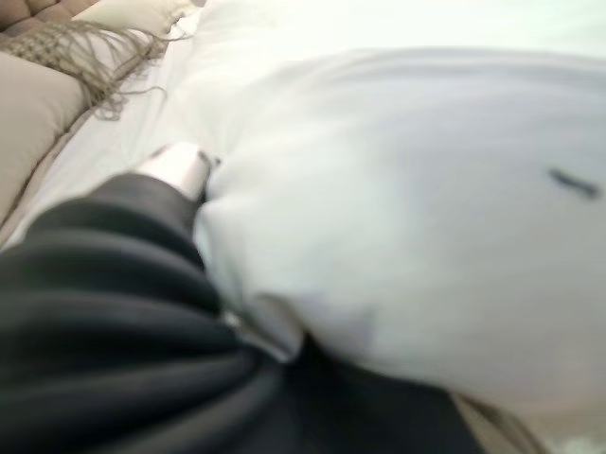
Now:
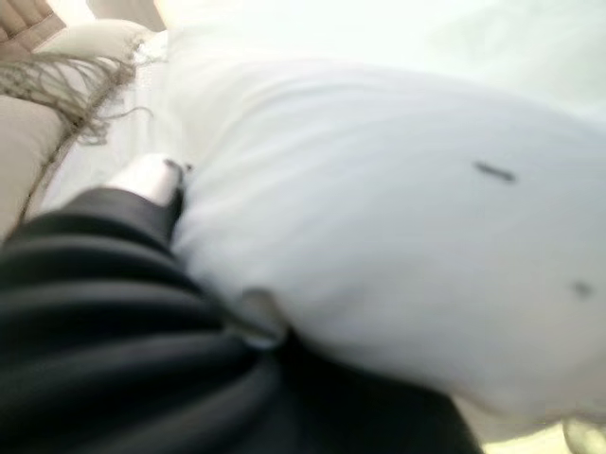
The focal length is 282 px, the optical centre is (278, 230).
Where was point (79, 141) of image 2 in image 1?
[96, 114]
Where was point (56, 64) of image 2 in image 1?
[87, 34]
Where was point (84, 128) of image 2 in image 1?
[104, 101]
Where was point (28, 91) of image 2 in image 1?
[58, 59]
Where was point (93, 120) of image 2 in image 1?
[113, 95]
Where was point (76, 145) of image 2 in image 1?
[92, 118]
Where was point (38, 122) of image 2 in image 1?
[60, 92]
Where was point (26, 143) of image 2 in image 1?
[44, 112]
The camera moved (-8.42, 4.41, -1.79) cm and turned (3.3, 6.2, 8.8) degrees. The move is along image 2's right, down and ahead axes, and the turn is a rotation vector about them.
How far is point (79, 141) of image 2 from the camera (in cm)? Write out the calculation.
Same point in image 1: (96, 114)
Lens distortion: small
With the camera's turn undone = (96, 114) rotated by (-3.3, -6.2, -8.8) degrees = (38, 157)
Disparity in x = 38 − 79 = -41 px
Pixels from centre = 38 − 278 = -240 px
Depth = (focal length × move right − pixels from centre × move ahead) ÷ disparity = (282 × (-8.42) − (-240) × (-1.79)) ÷ (-41) = (-2374.44 − 429.6) ÷ (-41) = -2804.04 ÷ (-41) = 68.4 cm
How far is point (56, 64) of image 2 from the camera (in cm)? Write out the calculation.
Same point in image 1: (87, 34)
Lens distortion: small
With the camera's turn undone = (87, 34) rotated by (-3.3, -6.2, -8.8) degrees = (18, 76)
Disparity in x = 18 − 56 = -38 px
Pixels from centre = 18 − 278 = -260 px
Depth = (focal length × move right − pixels from centre × move ahead) ÷ disparity = (282 × (-8.42) − (-260) × (-1.79)) ÷ (-38) = (-2374.44 − 465.4) ÷ (-38) = -2839.84 ÷ (-38) = 74.7 cm
